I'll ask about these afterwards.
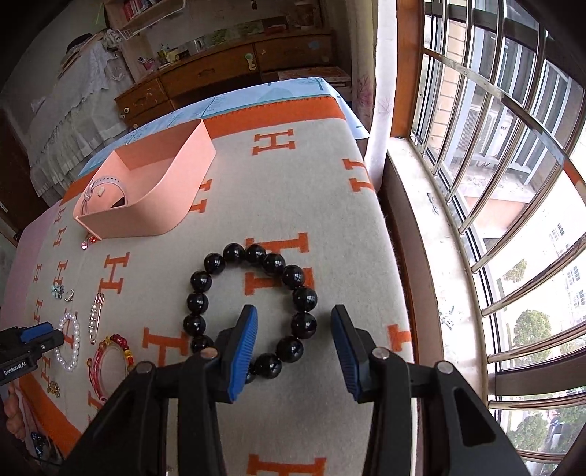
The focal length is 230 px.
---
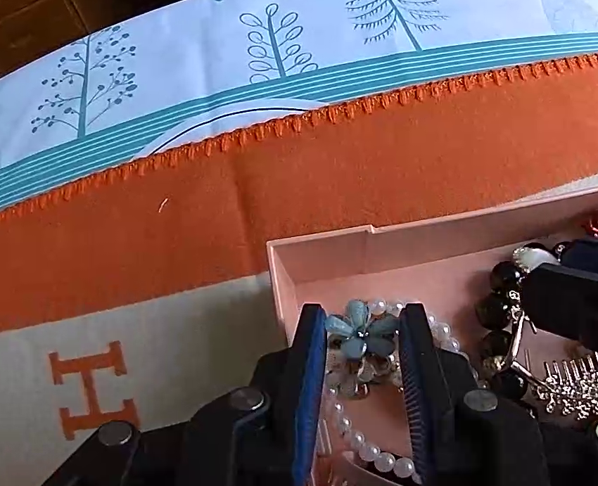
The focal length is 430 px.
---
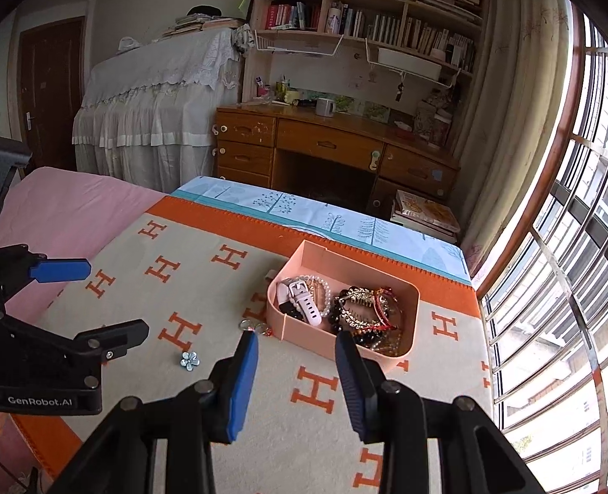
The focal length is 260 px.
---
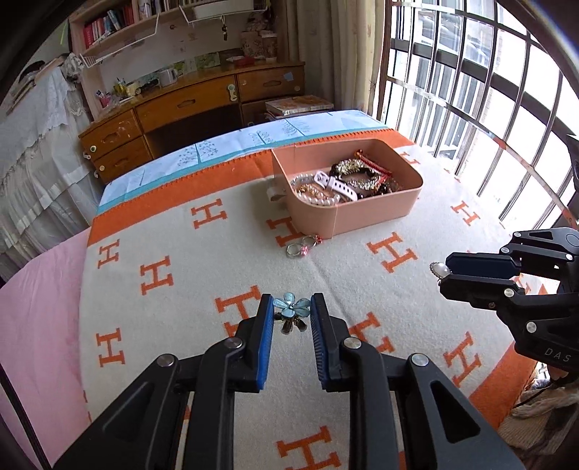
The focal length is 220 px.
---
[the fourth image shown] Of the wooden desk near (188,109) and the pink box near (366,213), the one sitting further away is the wooden desk.
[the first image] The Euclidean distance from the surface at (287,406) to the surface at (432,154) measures 85 centimeters.
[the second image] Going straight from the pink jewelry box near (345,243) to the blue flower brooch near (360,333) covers 4 centimeters.
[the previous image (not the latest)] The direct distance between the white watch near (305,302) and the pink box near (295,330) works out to 3 centimeters.
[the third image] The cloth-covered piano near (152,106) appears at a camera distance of 112 centimeters.
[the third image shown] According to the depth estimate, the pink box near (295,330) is 27 centimeters from the camera.
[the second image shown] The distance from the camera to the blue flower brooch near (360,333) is 16 centimeters.
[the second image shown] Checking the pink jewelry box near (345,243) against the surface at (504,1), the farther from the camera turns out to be the surface at (504,1).
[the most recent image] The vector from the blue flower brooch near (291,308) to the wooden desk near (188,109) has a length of 107 centimeters.
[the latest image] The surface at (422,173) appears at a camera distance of 32 centimeters.
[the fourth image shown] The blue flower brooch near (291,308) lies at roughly 12 centimeters from the camera.
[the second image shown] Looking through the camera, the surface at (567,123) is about 20 centimeters away.
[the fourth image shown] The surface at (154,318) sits 20 centimeters from the camera.
